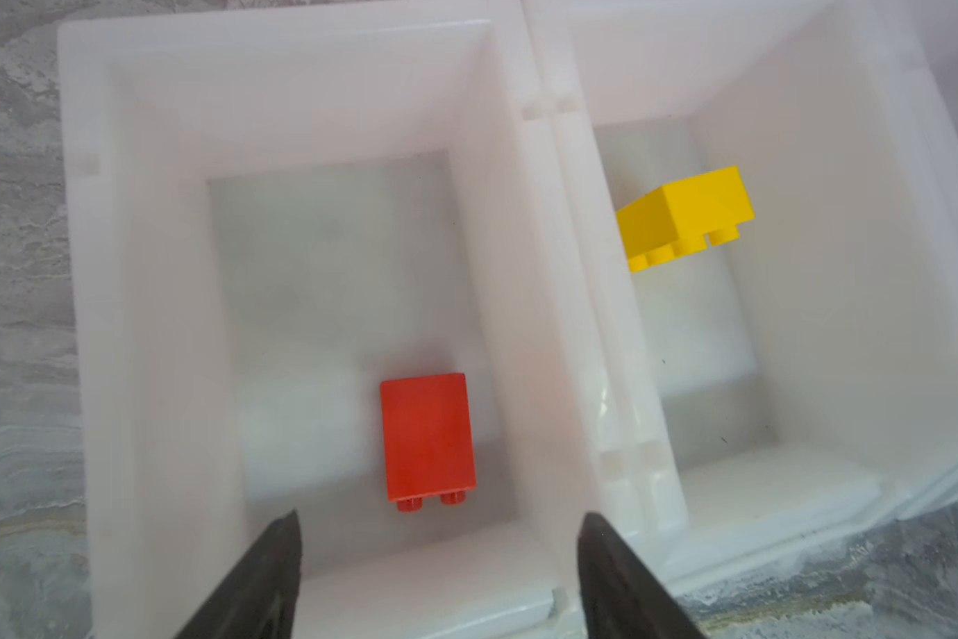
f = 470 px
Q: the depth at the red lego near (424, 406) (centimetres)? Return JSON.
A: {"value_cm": 16.9}
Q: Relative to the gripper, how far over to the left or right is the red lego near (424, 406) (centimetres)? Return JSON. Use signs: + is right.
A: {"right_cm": -0.4}
